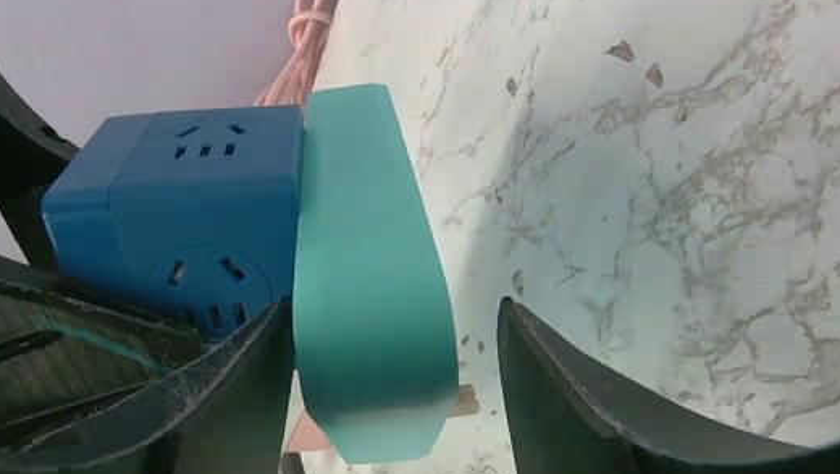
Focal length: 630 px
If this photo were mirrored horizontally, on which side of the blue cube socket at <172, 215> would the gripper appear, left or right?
left
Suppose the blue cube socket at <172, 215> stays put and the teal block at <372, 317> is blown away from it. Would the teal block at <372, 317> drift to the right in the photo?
yes
